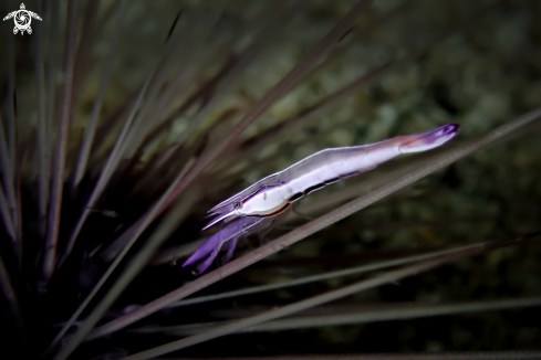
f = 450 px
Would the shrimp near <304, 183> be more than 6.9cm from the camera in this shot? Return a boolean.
False

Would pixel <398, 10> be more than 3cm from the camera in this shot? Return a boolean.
True

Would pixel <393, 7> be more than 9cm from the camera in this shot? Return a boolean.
False

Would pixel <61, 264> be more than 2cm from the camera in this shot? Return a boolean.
True

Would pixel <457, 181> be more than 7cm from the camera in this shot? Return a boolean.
False

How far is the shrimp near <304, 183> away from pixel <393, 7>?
Approx. 2.3cm

